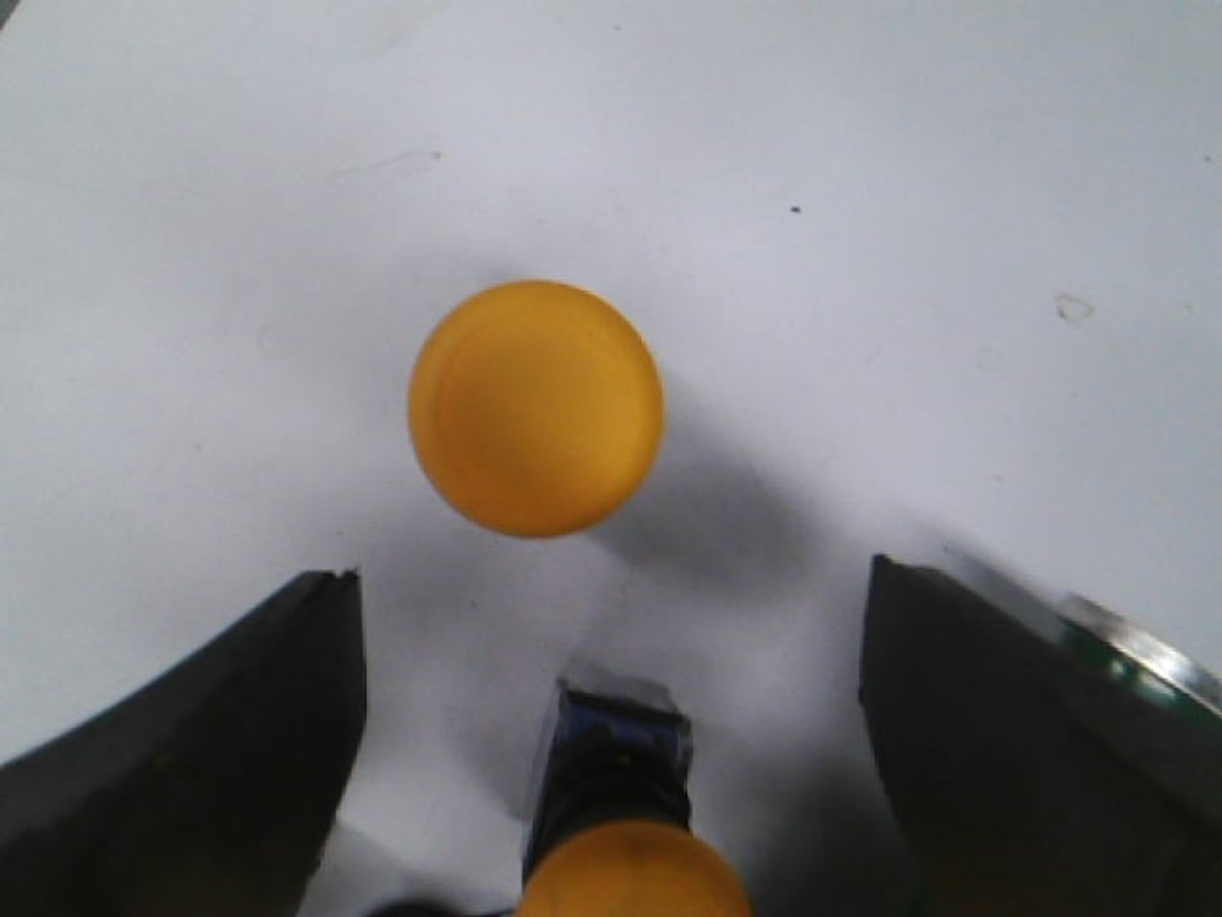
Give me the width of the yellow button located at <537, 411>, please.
About 3.8 cm.

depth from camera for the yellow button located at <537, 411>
About 13.7 cm.

